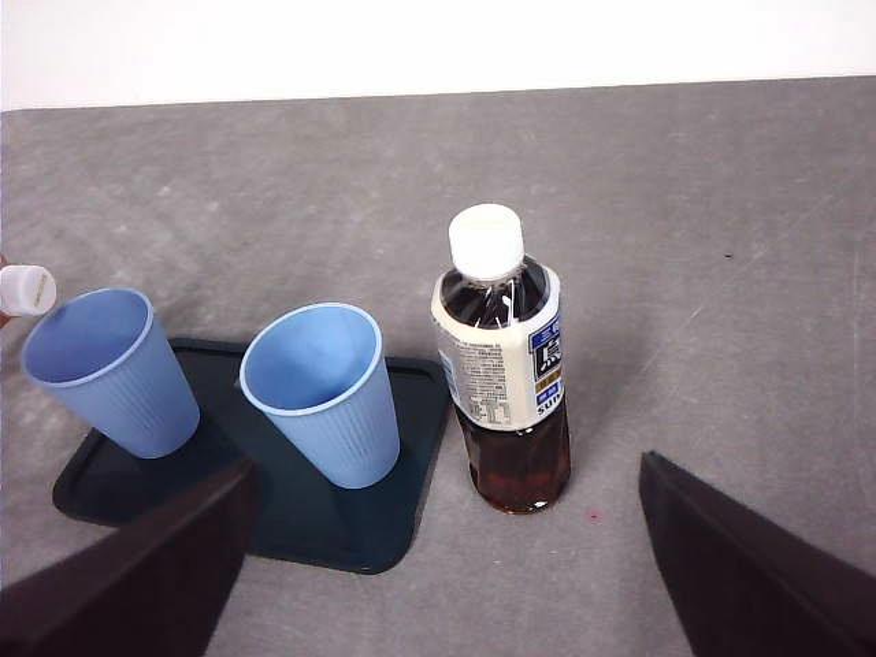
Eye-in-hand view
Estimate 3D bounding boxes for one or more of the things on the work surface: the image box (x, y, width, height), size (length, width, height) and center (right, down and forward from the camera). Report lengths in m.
1. brown bottle: [433, 204, 136, 309], [0.057, 0.043, 0.206], [0.036, 0.034, 0.320] m

